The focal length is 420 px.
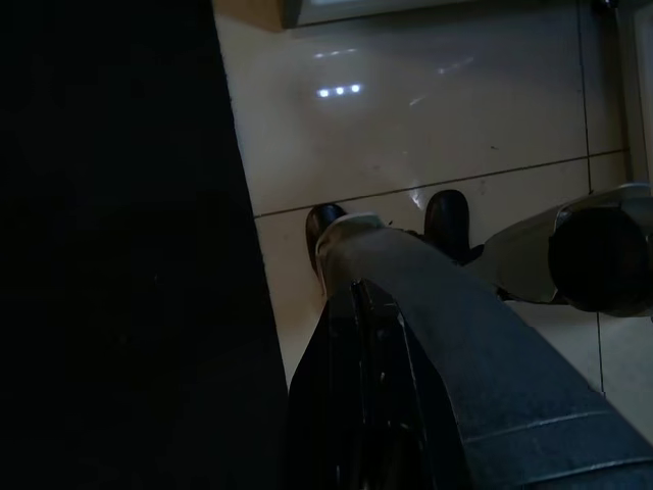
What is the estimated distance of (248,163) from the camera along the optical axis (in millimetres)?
626

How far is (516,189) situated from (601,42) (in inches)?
11.24

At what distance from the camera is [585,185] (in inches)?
28.12

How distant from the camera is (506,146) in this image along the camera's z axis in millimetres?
686

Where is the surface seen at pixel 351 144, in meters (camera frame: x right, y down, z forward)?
(0.035, -0.152, 0.645)

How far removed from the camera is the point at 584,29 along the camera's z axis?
69.2cm

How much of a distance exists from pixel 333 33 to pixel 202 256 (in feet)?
1.276

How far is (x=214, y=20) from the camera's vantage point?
23.57 inches

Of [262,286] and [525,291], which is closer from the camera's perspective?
[525,291]

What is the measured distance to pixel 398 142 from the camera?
25.81 inches

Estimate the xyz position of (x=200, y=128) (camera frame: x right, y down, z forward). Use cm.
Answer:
(-18.9, -16.8, 61.0)

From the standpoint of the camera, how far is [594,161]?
714 millimetres

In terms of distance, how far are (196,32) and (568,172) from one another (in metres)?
0.638

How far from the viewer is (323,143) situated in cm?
63.9

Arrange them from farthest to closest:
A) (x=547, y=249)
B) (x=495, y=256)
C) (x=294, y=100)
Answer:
(x=294, y=100) → (x=495, y=256) → (x=547, y=249)

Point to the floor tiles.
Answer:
(409,124)

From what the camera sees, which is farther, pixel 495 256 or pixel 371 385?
pixel 495 256

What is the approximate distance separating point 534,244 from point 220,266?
43.3 cm
